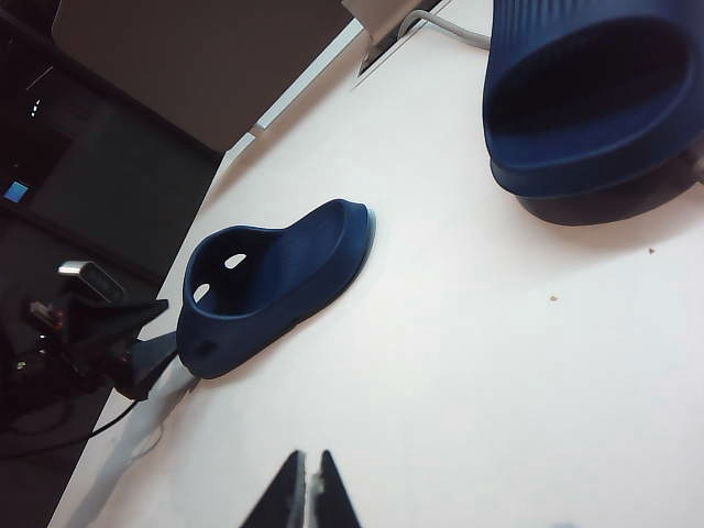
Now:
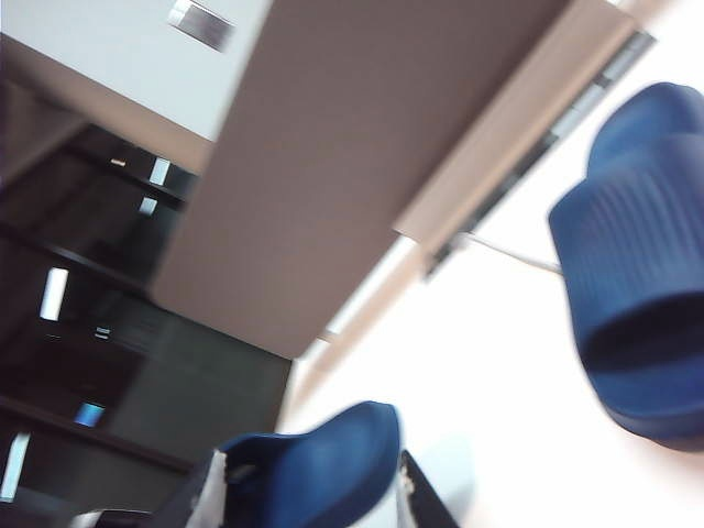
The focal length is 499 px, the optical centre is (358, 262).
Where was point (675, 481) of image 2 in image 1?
[539, 252]
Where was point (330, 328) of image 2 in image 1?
[261, 122]
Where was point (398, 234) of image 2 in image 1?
[347, 17]
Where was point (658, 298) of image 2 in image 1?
[584, 31]
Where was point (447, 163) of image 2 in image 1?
out of view
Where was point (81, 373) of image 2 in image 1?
[4, 146]
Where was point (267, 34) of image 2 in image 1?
out of view
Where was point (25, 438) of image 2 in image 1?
out of view
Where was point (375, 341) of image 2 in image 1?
[299, 135]
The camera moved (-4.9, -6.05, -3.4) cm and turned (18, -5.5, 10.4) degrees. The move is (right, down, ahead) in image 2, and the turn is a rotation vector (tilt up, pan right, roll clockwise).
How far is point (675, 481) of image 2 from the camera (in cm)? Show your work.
Match in image 1: (539, 252)
Lens distortion: small
Without the rotation = (539, 252) rotated by (-18, 5.5, -10.4) degrees = (612, 375)
Disparity in y = 375 - 481 = -106 px
Pixels from centre = 375 - 262 = 113 px
Depth = (focal length · move down - pixels from centre · move ahead) / disparity = (499 · (-6.05) - 113 · (-3.4)) / (-106) = (-3018.95 - (-384.2)) / (-106) = -2634.75 / (-106) = 24.9 cm
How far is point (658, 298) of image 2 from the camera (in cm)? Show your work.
Match in image 1: (584, 31)
Lens distortion: small
Without the rotation = (584, 31) rotated by (-18, 5.5, -10.4) degrees = (588, 158)
Disparity in y = 158 - 298 = -140 px
Pixels from centre = 158 - 262 = -104 px
Depth = (focal length · move down - pixels from centre · move ahead) / disparity = (499 · (-6.05) - (-104) · (-3.4)) / (-140) = (-3018.95 - 353.6) / (-140) = -3372.55 / (-140) = 24.1 cm
